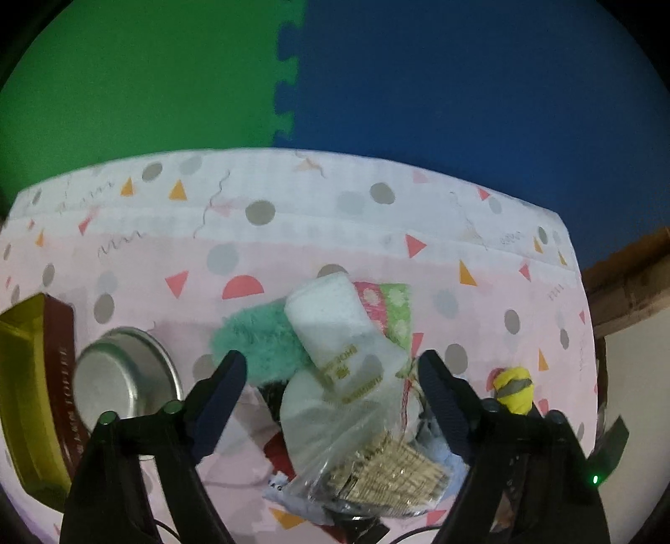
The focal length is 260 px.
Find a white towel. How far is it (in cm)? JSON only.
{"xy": [326, 314], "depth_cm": 16.1}
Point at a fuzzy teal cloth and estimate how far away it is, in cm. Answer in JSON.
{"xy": [261, 333], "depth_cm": 17.4}
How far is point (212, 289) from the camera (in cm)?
21.7
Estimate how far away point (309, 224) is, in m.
0.255
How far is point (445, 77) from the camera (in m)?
0.189
